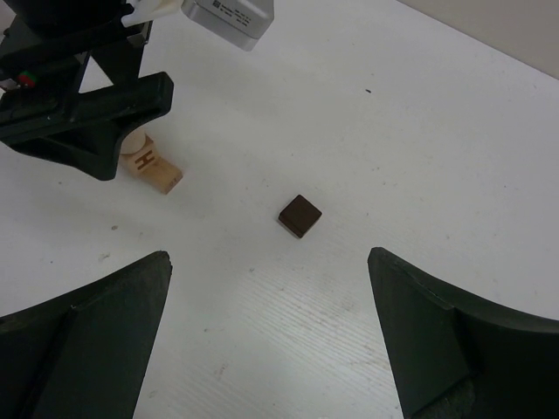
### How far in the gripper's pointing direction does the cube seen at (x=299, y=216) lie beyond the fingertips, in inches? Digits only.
4.9

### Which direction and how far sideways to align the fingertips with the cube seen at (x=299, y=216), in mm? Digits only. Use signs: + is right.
23

